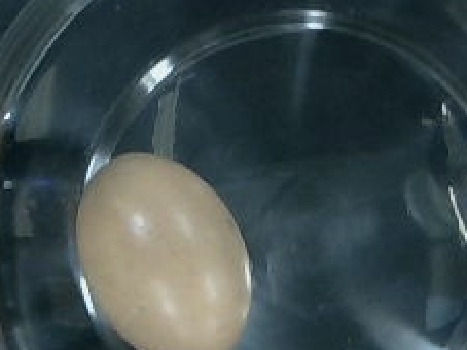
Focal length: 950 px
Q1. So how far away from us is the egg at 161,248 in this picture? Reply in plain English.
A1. Estimated at 25.9cm.

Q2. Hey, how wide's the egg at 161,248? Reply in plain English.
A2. Best guess: 6.0cm.

